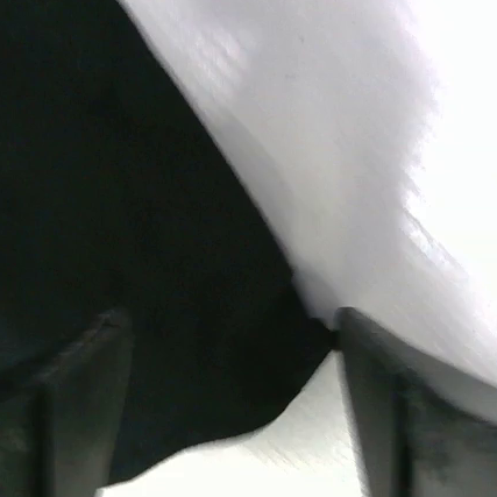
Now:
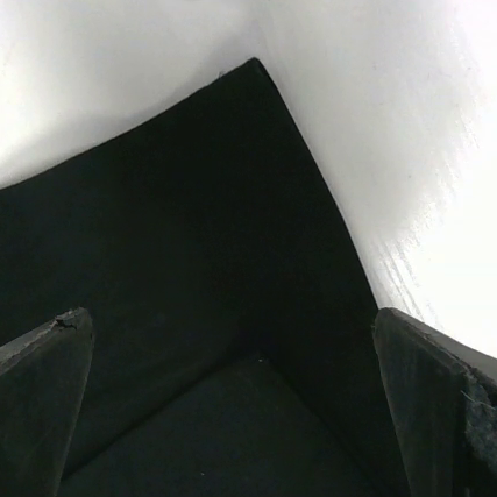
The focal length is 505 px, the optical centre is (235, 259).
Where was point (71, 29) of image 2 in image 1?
out of view
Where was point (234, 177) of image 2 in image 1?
out of view
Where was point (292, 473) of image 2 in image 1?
[39, 248]
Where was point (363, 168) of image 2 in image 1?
out of view
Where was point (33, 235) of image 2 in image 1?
out of view
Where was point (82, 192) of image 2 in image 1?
out of view
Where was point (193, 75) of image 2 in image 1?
out of view
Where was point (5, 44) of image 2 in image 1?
out of view
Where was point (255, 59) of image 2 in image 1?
out of view
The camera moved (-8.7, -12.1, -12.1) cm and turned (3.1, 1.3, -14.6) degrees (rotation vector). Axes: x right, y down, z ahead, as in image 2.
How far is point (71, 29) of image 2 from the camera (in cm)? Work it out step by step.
Match in image 1: out of view, so can't triangulate
Depth ≈ 19.7 cm
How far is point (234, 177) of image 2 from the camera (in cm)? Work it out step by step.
Match in image 1: out of view, so can't triangulate
Depth ≈ 20.8 cm
